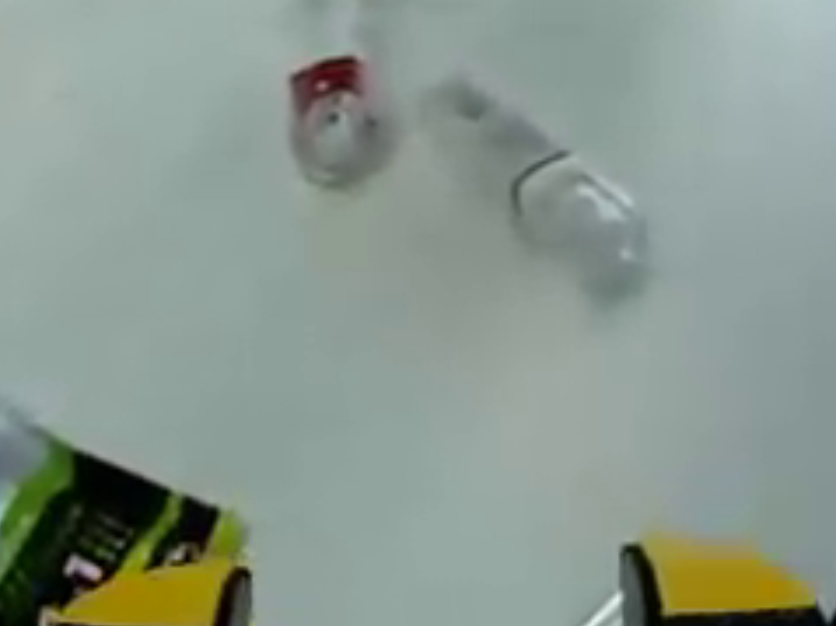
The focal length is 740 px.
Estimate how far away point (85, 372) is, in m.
0.28
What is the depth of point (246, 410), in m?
0.24
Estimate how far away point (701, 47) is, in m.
0.35
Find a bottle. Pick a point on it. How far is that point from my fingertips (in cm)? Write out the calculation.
Where the fingertips would meet: at (422, 503), depth ≈ 12.4 cm
Bottle: at (568, 215), depth ≈ 24.8 cm
Forward = object depth - fingertip depth = 24.8 - 12.4 = 12.4 cm
Right of the fingertips ≈ 4.7 cm
Down from the fingertips ≈ -5.1 cm
Total distance = √(forward² + right² + down²) = √(12.4² + 4.7² + (-5.1)²) = 14.2 cm
